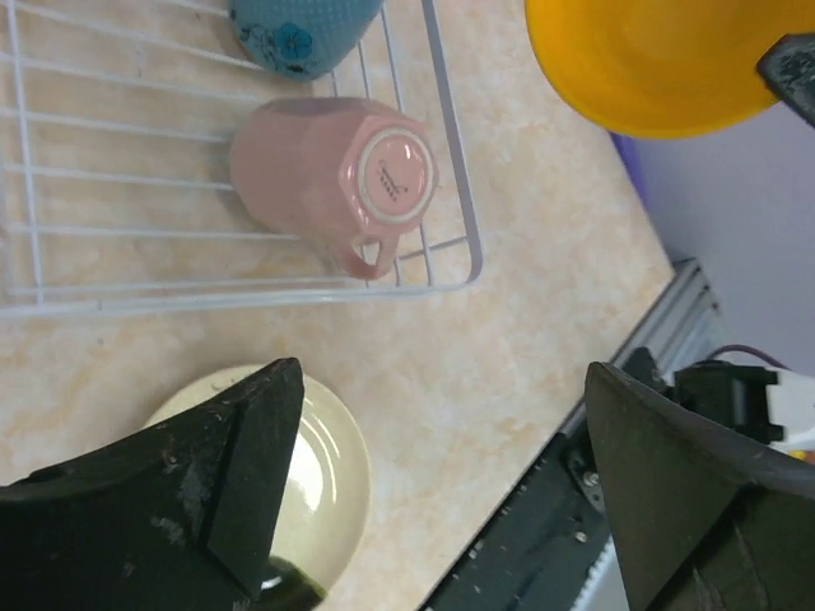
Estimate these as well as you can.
Would you say the pink cup at column 338, row 172 is wider than 200 millimetres? Nope.
To be placed on the pink cup at column 338, row 172, does the blue cup at column 303, row 26 have to go down or up in the frame? down
